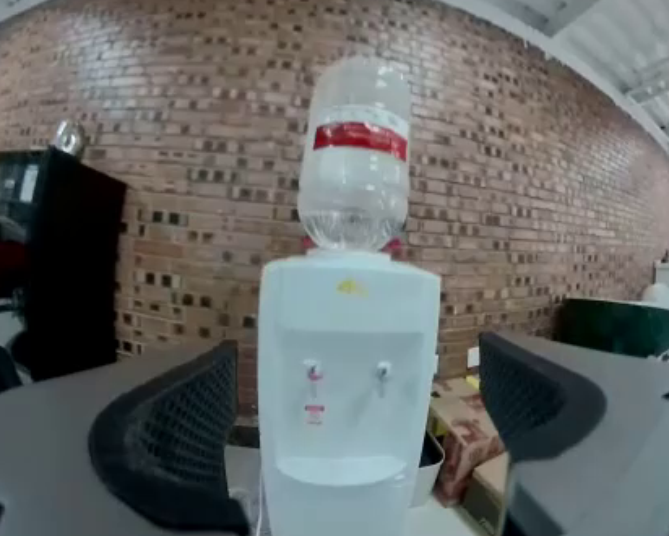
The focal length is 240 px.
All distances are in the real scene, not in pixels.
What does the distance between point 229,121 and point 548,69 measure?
2.128 metres

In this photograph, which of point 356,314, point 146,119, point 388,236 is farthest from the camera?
point 146,119

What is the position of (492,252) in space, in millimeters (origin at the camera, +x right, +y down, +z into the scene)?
(753, -51, 1028)

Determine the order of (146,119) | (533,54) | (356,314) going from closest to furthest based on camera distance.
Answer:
(356,314)
(146,119)
(533,54)

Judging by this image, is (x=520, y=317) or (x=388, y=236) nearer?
(x=388, y=236)

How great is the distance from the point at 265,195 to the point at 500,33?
1841 millimetres

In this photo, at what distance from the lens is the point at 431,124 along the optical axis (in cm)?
93.8

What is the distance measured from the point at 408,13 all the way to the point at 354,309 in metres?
1.559

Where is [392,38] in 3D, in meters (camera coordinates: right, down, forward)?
(0.262, -1.141, 0.868)

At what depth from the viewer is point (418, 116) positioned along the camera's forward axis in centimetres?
92.7

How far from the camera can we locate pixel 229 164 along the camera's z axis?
86.6 centimetres

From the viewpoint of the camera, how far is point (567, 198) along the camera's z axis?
42.13 inches

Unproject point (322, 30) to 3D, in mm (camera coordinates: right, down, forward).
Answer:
(-95, -1112, 831)

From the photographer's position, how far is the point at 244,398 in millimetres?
953

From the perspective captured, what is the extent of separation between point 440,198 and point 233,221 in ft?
2.836

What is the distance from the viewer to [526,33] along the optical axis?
3.077 ft

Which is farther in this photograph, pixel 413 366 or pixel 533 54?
pixel 533 54

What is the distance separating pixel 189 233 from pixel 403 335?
85.3cm

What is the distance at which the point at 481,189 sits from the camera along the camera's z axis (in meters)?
0.992

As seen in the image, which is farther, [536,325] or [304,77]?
[536,325]

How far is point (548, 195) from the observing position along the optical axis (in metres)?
1.048

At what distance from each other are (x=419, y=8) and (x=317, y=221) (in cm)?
150.5

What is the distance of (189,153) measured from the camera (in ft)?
2.763
